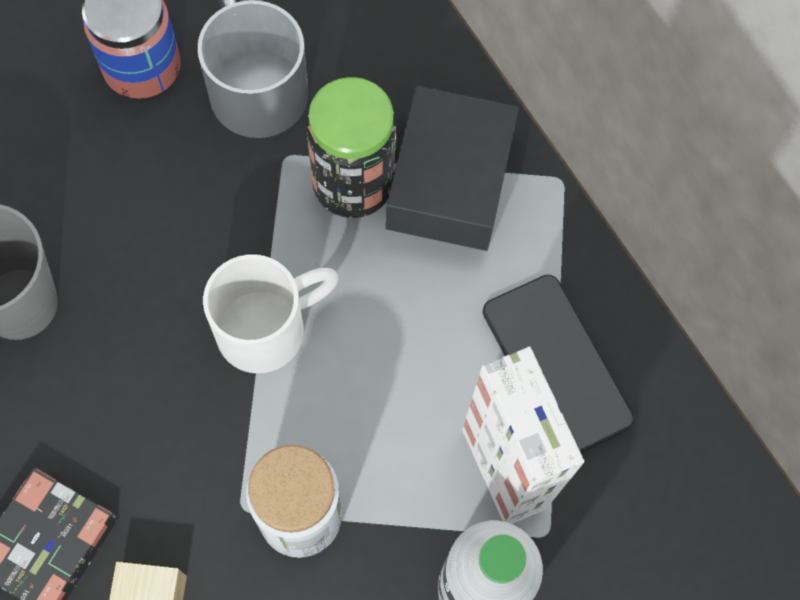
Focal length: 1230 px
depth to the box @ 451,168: 101.8 centimeters
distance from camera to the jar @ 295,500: 84.9 centimeters
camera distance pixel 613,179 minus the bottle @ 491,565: 91.8 centimeters
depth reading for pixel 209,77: 101.1 centimeters
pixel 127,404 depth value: 100.0 centimeters
